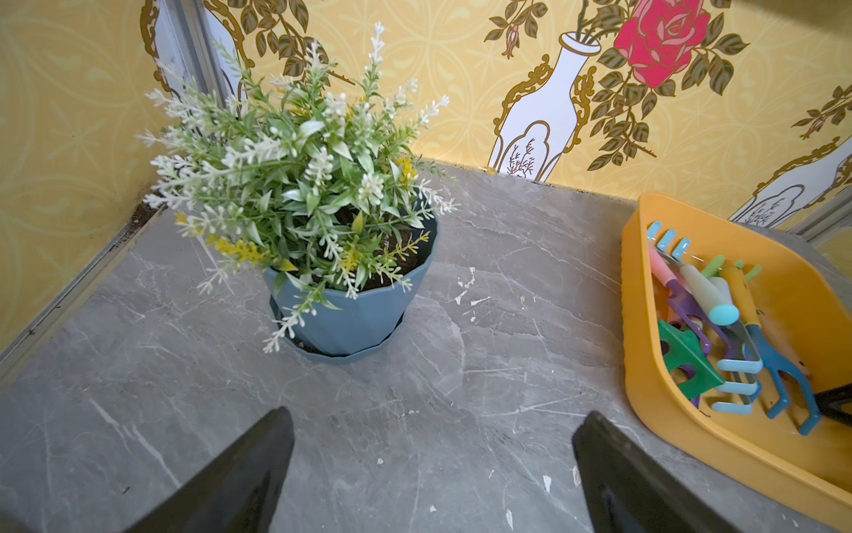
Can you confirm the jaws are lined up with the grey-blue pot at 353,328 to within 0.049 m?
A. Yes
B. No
B
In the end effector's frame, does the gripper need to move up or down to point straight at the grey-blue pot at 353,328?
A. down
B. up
A
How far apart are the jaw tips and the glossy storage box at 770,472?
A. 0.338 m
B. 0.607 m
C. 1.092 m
A
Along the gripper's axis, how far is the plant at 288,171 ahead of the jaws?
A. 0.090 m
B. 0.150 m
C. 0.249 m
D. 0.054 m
A
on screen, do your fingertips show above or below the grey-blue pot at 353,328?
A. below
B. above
A
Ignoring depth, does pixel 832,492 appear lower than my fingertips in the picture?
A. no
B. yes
B
